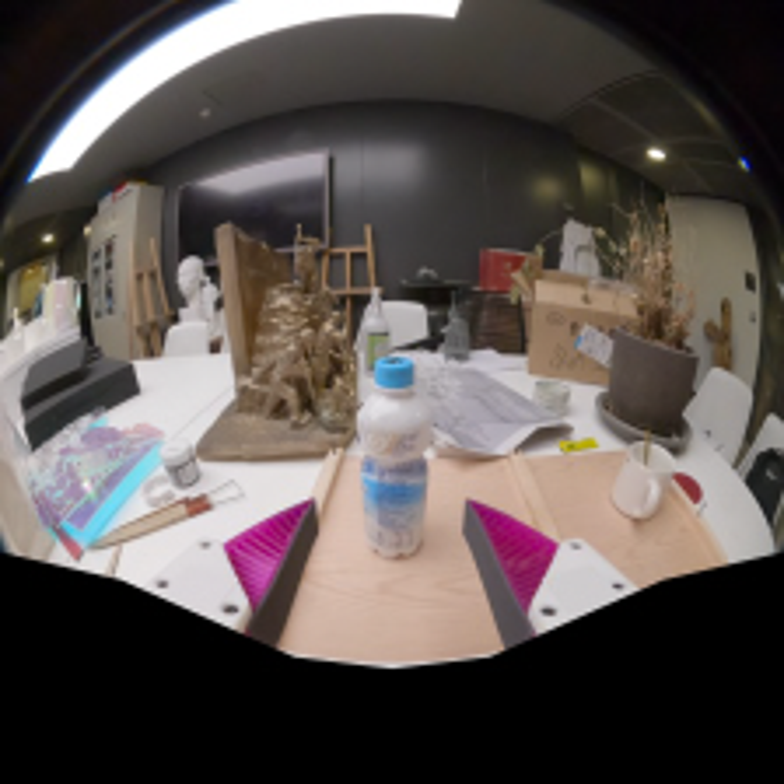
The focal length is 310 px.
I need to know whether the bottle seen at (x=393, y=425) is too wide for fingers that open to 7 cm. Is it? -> no
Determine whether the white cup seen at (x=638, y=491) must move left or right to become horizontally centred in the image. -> left
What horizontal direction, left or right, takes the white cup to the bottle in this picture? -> left
